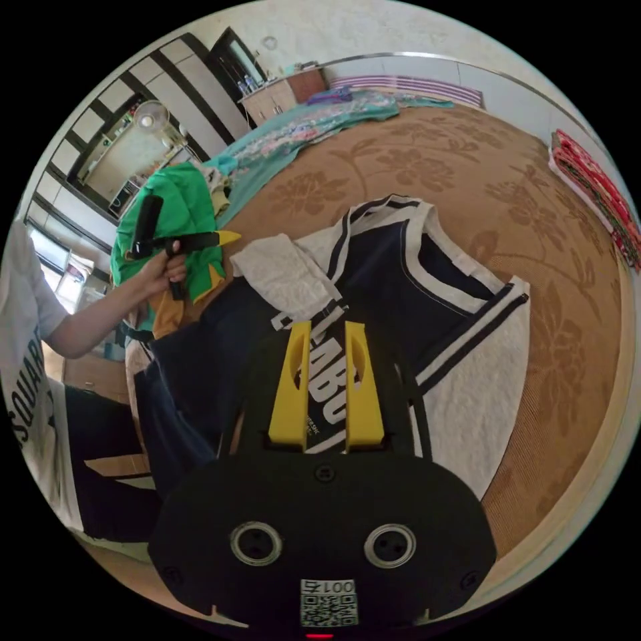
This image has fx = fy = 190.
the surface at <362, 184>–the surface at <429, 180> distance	150 mm.
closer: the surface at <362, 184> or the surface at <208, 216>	The surface at <362, 184>.
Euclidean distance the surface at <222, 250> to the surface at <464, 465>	632 mm.
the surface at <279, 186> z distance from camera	444 mm.
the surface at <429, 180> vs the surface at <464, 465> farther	The surface at <429, 180>.
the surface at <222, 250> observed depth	427 mm.
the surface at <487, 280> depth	201 mm.
